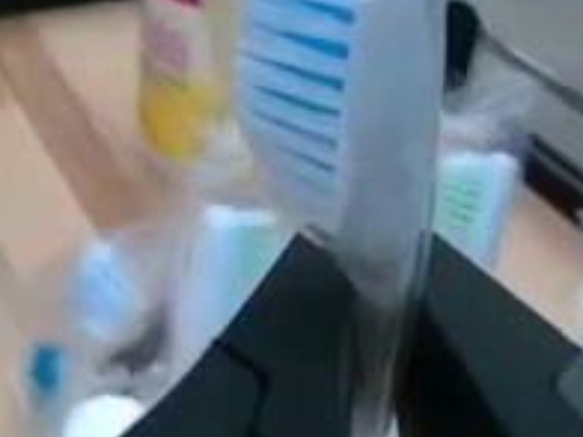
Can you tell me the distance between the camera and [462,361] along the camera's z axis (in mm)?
76

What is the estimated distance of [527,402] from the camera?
6.9cm

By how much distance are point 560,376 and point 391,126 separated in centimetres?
2.9

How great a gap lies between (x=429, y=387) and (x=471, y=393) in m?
0.011

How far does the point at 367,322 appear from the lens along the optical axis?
90mm

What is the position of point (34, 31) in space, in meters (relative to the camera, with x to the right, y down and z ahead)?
(-0.166, -0.121, 0.612)

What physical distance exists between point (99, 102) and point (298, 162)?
0.475 metres

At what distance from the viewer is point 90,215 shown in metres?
0.471

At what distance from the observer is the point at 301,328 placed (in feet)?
0.264

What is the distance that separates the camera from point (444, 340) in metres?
0.079

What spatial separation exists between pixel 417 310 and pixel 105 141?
45.3 cm

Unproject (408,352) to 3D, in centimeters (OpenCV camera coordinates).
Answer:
(1.0, 1.2, 8.8)

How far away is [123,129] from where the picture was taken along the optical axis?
533 mm

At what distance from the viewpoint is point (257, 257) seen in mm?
169

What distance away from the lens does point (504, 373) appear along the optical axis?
7.3 centimetres

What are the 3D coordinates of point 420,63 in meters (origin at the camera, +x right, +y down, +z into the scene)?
(0.012, -0.015, 0.090)
